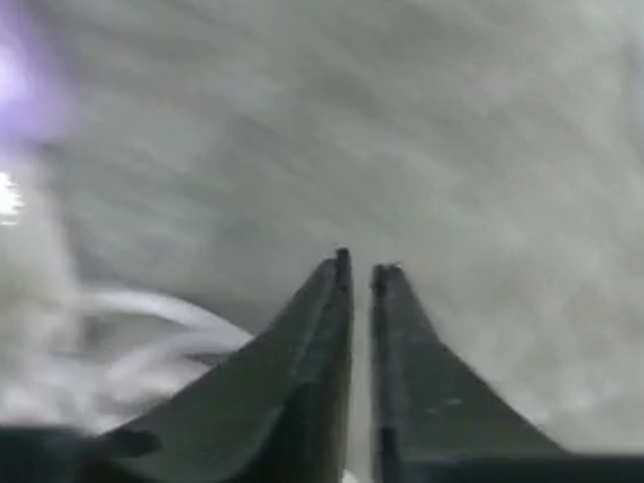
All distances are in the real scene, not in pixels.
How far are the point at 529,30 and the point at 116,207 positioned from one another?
14.4cm

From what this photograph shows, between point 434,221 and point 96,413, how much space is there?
128mm

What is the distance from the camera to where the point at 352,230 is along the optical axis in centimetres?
29.7

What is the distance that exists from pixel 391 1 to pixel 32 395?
168 millimetres

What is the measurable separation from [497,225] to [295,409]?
231mm

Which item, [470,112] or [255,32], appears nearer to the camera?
[255,32]

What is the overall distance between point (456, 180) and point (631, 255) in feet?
0.26

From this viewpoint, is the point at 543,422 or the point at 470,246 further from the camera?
the point at 543,422

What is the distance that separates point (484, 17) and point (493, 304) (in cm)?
10.4

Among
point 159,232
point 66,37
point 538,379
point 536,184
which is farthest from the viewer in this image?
point 538,379

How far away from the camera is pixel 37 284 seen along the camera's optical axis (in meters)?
0.28

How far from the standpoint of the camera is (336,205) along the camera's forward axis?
293 mm

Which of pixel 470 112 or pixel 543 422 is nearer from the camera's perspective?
pixel 470 112

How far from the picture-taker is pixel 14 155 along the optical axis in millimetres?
265

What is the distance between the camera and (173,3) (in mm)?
259

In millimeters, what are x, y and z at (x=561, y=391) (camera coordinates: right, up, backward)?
(93, -58, -341)

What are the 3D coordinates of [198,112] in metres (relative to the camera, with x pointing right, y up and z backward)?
(-0.037, 0.040, -0.272)

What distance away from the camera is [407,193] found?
0.975 ft

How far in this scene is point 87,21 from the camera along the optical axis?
255mm

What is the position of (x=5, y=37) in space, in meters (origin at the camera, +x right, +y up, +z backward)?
(-0.088, 0.057, -0.252)

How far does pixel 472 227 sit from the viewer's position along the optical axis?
307mm

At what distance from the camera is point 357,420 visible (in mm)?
83

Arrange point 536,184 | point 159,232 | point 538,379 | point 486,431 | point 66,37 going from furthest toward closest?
1. point 538,379
2. point 536,184
3. point 159,232
4. point 66,37
5. point 486,431
